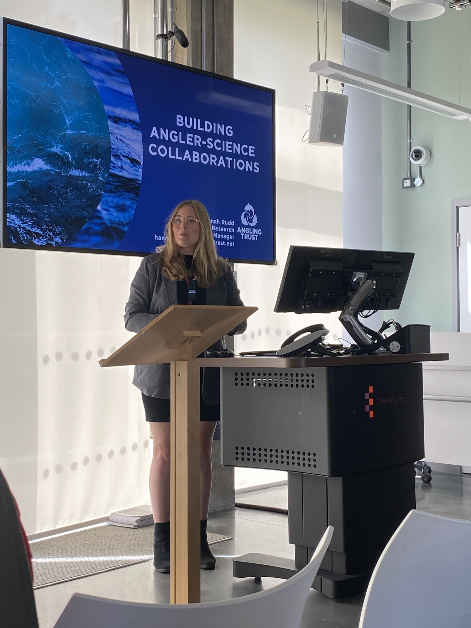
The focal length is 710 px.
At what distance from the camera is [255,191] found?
4.39 meters

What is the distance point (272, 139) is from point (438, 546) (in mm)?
3766

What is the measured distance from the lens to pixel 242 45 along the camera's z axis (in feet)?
15.6

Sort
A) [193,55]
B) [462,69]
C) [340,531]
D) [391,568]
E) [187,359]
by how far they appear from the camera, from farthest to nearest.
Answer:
[462,69] → [193,55] → [340,531] → [187,359] → [391,568]

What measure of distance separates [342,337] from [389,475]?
2830mm

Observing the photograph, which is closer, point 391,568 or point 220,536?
point 391,568

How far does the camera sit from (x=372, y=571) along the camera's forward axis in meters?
2.76

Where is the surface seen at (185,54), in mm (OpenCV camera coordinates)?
(-298, -1538, 4177)

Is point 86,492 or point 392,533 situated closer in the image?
point 392,533

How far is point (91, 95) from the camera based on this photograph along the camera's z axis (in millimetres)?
3610

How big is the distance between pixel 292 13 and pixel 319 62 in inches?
52.3

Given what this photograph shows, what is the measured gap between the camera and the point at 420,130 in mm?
6332

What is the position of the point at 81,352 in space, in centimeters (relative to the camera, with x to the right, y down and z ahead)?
(-82, 21, 377)

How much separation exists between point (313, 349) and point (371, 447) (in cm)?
44

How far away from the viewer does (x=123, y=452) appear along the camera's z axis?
13.0 ft

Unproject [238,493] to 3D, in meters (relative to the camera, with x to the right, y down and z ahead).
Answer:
(0.02, 1.22, 4.77)

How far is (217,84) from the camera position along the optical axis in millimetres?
4197

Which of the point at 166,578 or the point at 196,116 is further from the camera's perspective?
the point at 196,116

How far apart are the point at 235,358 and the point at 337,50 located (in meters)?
3.75

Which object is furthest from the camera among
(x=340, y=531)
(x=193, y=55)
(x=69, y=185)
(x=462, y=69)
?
(x=462, y=69)

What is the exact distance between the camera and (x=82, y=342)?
12.4 ft

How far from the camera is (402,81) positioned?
6.45m

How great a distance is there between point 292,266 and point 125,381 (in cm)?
161
